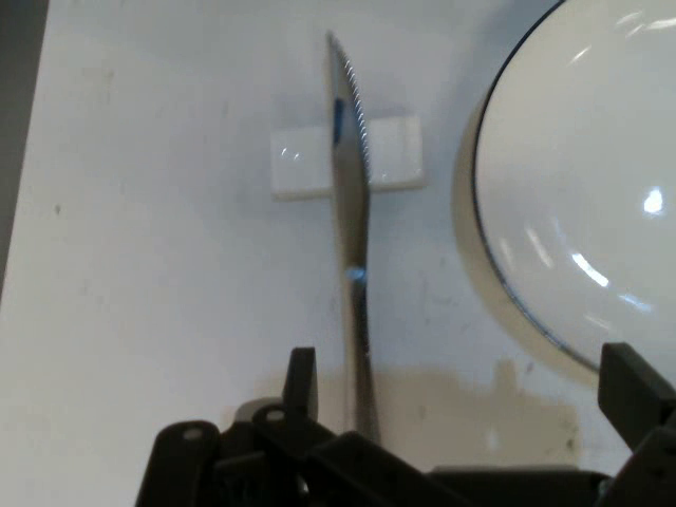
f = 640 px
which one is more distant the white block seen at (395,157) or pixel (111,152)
pixel (111,152)
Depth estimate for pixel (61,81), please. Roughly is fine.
35 cm
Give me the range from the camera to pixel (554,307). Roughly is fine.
27 cm
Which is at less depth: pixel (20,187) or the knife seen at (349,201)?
the knife seen at (349,201)
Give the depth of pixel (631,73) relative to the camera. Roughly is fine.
28 cm
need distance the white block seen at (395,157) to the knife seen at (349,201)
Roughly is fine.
3 cm
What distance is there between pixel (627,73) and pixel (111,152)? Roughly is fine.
26 cm
